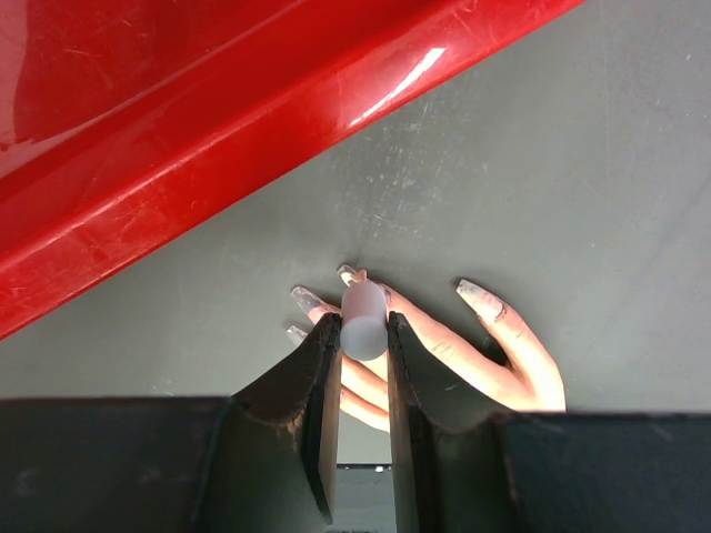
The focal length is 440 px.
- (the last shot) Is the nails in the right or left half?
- Right
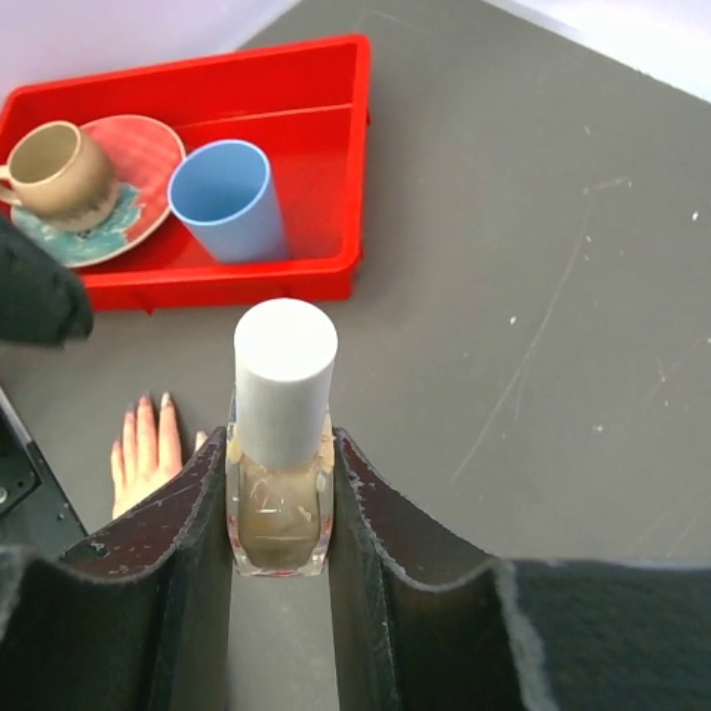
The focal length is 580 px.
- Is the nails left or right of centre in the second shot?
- Left
